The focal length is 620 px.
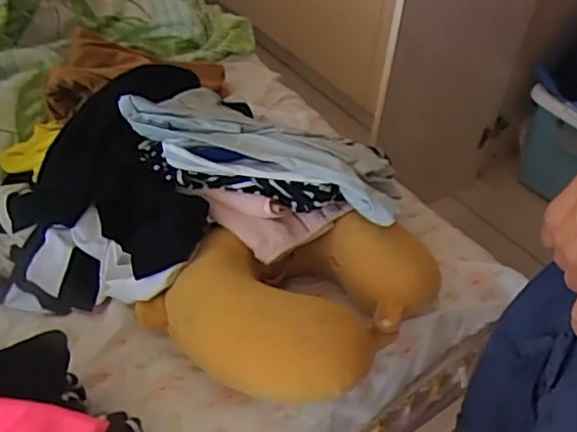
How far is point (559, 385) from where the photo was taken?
0.492 m

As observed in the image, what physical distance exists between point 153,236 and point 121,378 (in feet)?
0.513

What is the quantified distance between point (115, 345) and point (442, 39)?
85.3cm

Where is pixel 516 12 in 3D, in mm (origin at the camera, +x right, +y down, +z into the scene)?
(464, -415, 1246)

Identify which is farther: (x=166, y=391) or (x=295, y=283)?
(x=295, y=283)

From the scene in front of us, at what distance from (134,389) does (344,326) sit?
0.726 feet

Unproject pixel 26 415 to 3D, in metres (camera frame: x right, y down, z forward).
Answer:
(-0.207, 0.157, 0.501)

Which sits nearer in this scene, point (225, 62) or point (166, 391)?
point (166, 391)

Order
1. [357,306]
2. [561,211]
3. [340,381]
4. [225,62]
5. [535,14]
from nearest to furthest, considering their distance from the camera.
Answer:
[561,211] < [340,381] < [357,306] < [225,62] < [535,14]

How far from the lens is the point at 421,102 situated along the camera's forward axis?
4.208ft

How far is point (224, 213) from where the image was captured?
69.6 centimetres

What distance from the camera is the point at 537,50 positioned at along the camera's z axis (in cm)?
140.3

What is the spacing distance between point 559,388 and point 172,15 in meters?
0.833

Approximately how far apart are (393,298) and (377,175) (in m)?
0.134

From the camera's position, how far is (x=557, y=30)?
4.572ft

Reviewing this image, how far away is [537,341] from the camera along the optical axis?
0.571 meters

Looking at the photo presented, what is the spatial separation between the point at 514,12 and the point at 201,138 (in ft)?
2.812

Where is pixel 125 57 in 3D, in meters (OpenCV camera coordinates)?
(-0.246, -0.240, 0.954)

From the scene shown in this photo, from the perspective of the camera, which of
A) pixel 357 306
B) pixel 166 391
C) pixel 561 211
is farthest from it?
pixel 357 306

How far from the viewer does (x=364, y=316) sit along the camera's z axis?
68.3cm

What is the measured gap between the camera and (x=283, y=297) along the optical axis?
1.969 feet

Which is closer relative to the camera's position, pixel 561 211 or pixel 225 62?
pixel 561 211

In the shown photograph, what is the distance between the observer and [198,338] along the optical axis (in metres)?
0.607
